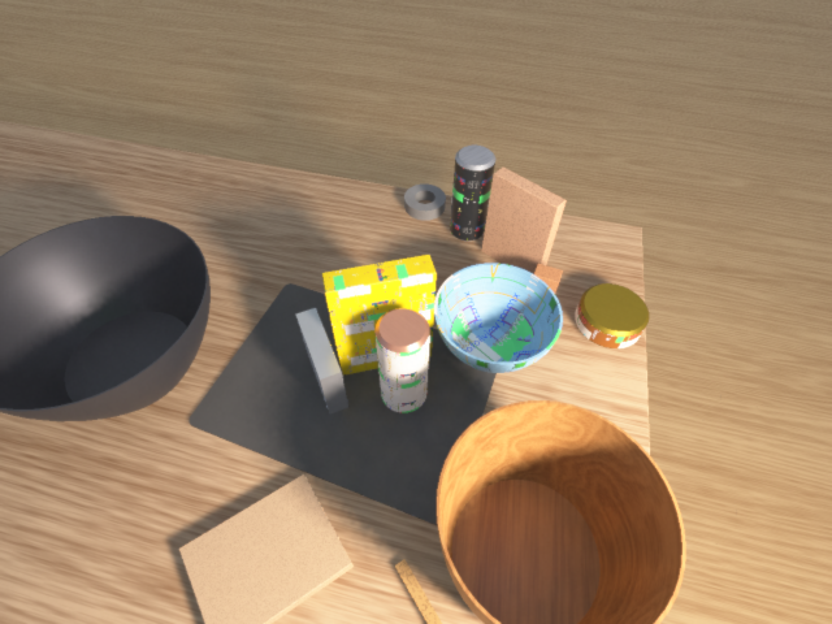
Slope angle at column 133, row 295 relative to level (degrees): 58
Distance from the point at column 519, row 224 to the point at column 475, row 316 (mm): 133
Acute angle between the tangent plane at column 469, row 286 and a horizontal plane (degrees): 67
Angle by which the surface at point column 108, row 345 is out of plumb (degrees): 90
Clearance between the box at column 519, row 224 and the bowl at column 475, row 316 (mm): 58
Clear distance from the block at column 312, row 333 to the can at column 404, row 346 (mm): 39
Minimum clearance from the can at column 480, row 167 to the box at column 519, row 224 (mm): 17
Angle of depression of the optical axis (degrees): 52
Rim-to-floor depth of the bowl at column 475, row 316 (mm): 74
